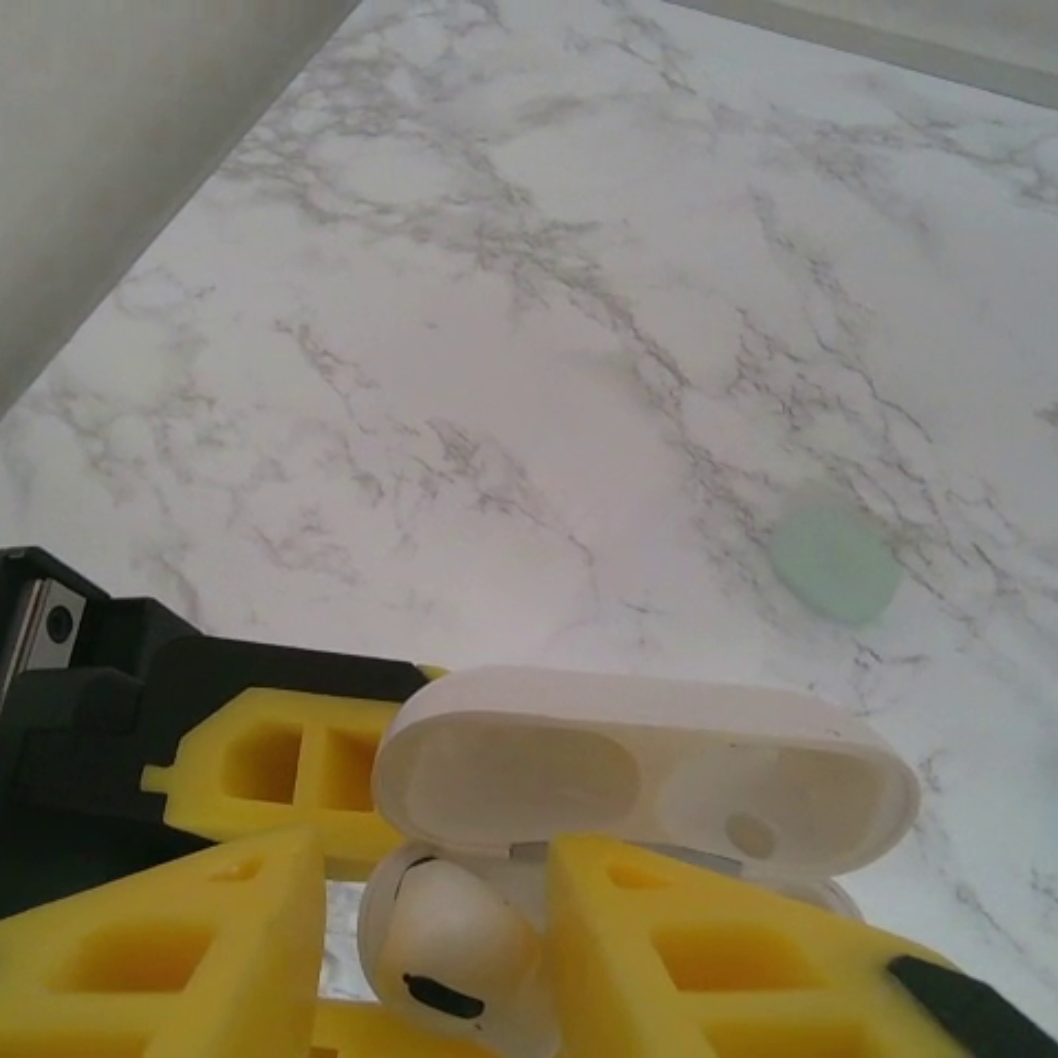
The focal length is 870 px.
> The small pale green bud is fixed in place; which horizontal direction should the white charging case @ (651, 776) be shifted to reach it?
right
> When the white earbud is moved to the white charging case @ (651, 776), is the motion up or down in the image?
up
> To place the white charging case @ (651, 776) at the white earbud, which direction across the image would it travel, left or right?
left
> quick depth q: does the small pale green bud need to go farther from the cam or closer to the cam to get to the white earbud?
closer
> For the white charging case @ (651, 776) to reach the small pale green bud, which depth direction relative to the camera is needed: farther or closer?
farther
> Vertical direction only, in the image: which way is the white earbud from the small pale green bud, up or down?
down
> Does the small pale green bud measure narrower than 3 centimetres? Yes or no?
no
